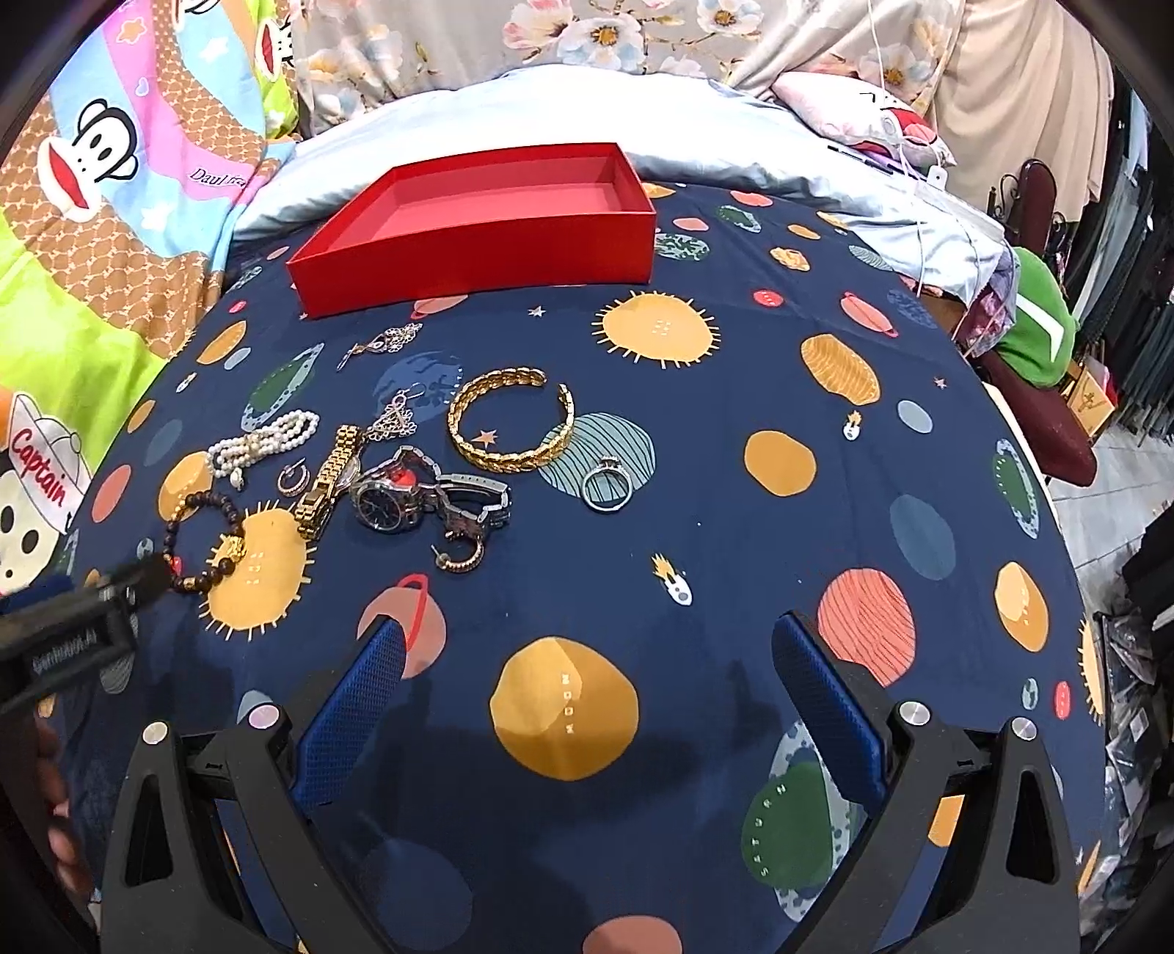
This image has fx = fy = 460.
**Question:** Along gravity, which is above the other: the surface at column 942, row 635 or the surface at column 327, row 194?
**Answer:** surface at column 327, row 194

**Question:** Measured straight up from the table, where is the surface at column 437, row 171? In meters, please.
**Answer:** 0.033

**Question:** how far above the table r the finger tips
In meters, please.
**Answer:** 0.020

